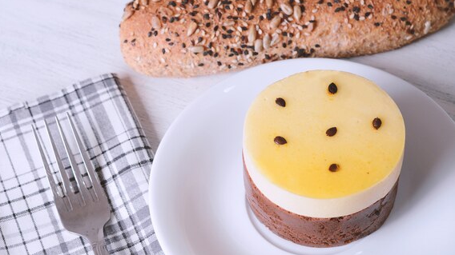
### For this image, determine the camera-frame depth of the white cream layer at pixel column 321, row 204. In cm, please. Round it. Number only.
45

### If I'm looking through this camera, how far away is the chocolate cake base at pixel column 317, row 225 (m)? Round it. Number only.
0.46

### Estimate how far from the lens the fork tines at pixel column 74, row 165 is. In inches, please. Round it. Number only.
20

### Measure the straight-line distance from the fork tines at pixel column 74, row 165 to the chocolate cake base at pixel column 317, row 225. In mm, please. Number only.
132

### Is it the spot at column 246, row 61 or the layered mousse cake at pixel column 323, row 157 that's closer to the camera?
layered mousse cake at pixel column 323, row 157

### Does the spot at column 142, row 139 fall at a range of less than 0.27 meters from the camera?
No

